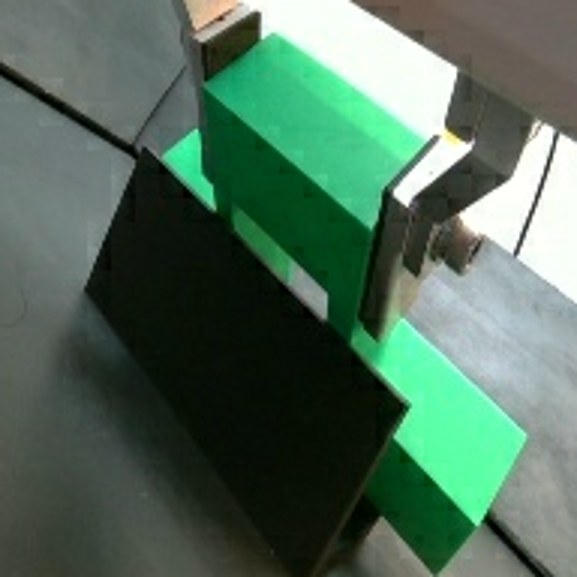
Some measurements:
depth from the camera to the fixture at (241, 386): 145 millimeters.
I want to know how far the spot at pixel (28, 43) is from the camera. 402 millimeters.
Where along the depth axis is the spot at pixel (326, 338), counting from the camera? 134 millimeters.
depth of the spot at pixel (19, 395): 111 millimeters.
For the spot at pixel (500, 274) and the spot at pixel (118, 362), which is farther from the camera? The spot at pixel (500, 274).
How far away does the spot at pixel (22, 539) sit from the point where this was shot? 83 millimeters.
